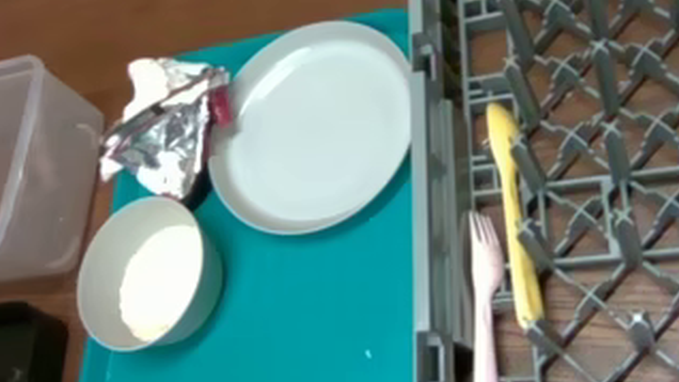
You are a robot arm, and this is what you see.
the camera and the spot at (x=677, y=306) more than 80 centimetres apart? Write 1 for yes and 0 for no.
0
Going by depth from the camera, is the spot at (x=310, y=82) the nearer one relative to the spot at (x=443, y=310)? Write 1 for yes and 0 for no.
0
distance from camera to the spot at (x=393, y=94)?
54.7 centimetres
Taking the spot at (x=406, y=319) as the closer one, how much farther is the spot at (x=304, y=133)?
9.1 centimetres
Quick sanity check: the spot at (x=329, y=214) more than 100 centimetres out from the camera? Write 1 for yes and 0 for no.
0
Roughly how far is the spot at (x=677, y=306) from the spot at (x=443, y=310) in the actual scene?
13.8 centimetres
In three-dimensional space, how far apart are the spot at (x=406, y=319) and the spot at (x=310, y=82)?
22.2 centimetres
